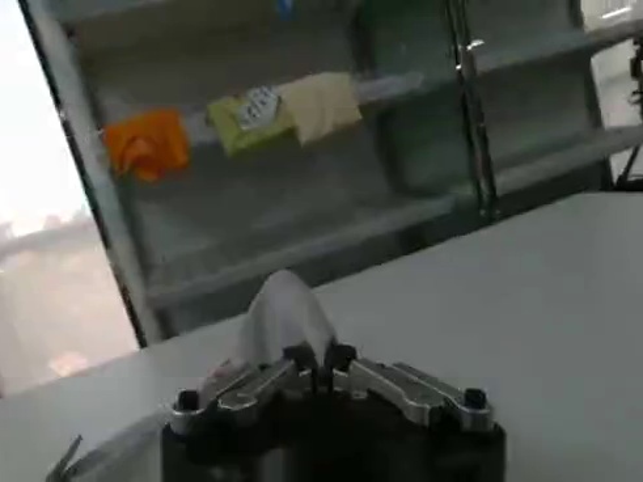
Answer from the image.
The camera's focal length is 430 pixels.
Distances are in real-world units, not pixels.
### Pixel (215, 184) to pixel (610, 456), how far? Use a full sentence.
The Euclidean distance from pixel (215, 184) to pixel (610, 456) measures 52.4 inches.

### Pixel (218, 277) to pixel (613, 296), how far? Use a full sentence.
The Euclidean distance from pixel (218, 277) to pixel (613, 296) measures 33.5 inches.

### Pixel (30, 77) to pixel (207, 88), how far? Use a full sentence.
The Euclidean distance from pixel (30, 77) to pixel (207, 88) measures 24.1 inches.

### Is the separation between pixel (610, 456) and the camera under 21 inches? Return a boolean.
True

